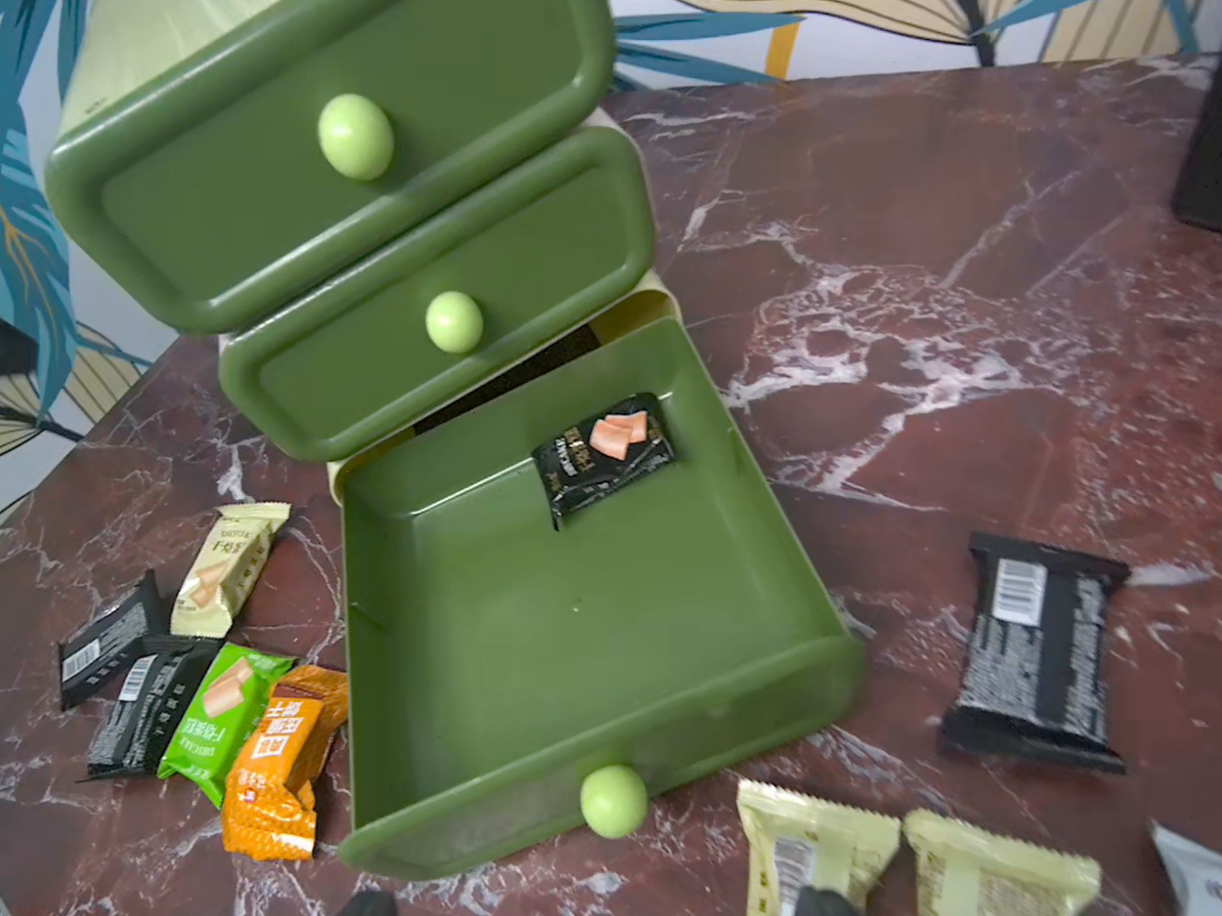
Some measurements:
Q: Would light from a torch held at the green knob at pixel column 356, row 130 have to travel right or left across the picture to reach the pale yellow packet at pixel column 818, row 842?
A: right
Q: Sweeping sideways from the photo's centre, which direction gets you to the edge without ever passing the pale yellow packet at pixel column 818, row 842, left or right?
A: left
Q: If a cursor that belongs on the black packet at pixel column 1032, row 695 sat on the green knob instead, which way would it be off, right or left?
A: left
